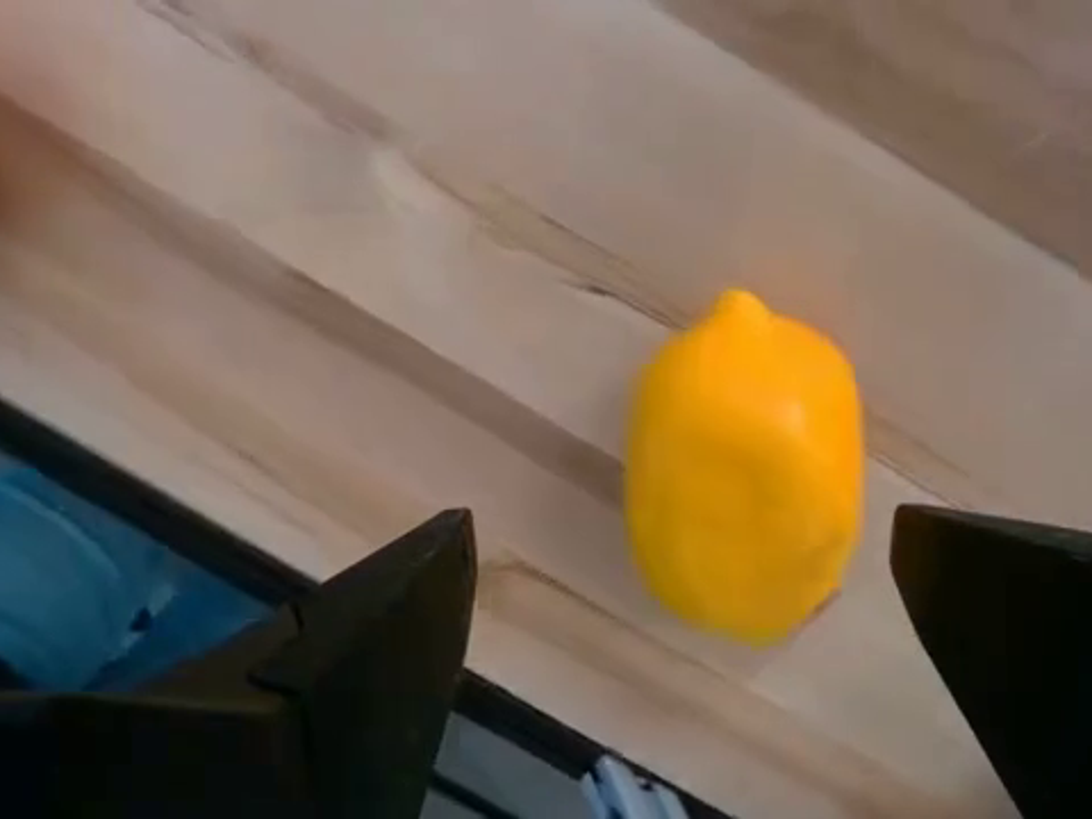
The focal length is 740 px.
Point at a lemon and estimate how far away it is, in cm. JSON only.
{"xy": [745, 465], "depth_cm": 12.7}
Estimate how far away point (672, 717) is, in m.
0.219
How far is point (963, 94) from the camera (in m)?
0.127
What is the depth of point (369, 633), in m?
0.070
